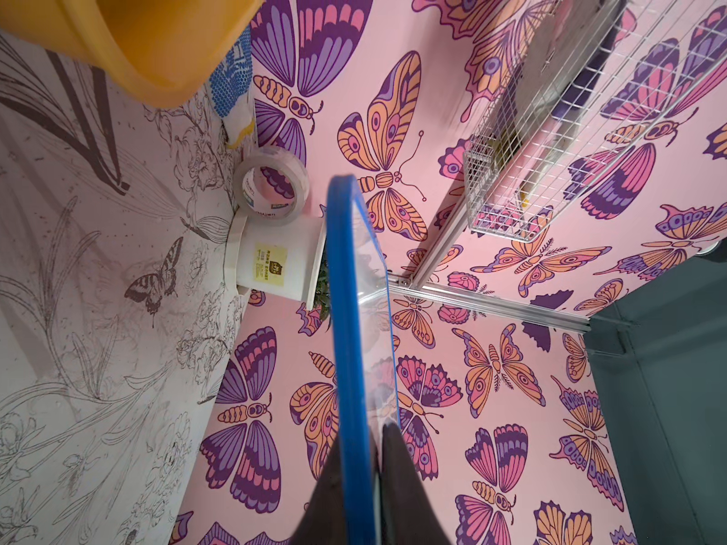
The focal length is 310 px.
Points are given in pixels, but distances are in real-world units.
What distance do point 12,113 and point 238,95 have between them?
0.27m

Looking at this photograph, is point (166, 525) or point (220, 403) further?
point (220, 403)

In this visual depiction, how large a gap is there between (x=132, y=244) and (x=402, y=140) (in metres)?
0.40

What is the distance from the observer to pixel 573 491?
0.69m

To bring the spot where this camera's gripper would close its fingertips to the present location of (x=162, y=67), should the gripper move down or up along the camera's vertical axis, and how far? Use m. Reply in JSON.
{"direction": "up", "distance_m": 0.136}

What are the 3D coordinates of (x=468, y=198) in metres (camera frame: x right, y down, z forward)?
(0.142, -0.094, 0.408)

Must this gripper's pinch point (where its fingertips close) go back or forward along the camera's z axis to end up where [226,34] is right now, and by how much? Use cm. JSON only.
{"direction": "forward", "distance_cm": 8.7}

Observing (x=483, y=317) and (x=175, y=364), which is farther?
(x=483, y=317)

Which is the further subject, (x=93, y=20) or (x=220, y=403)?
(x=220, y=403)

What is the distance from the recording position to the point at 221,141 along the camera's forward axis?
1.246ft

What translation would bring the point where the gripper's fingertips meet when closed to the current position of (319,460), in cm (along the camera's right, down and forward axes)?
(-8.9, 30.0, 51.9)

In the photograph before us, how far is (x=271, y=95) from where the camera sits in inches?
18.32

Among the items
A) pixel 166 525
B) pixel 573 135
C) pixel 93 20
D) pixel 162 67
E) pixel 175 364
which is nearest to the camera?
pixel 93 20

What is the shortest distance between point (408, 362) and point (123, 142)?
0.66 metres

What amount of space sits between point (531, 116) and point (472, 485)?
2.204 feet

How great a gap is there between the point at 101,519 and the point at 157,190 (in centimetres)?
28.8

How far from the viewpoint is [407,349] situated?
0.76 metres

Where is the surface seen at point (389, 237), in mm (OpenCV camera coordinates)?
(61, -77, 709)

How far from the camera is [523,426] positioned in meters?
0.73

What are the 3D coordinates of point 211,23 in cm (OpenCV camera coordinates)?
(-8.8, -13.6, 17.8)

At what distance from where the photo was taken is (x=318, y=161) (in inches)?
21.97

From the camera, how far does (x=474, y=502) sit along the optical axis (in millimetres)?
633

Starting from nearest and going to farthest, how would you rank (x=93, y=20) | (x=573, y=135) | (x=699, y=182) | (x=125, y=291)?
(x=93, y=20) → (x=125, y=291) → (x=573, y=135) → (x=699, y=182)

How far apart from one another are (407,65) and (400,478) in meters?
0.47

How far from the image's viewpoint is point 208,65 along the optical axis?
6.68 inches

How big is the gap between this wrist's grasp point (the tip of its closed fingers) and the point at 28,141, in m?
0.21

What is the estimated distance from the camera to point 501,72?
16.07 inches
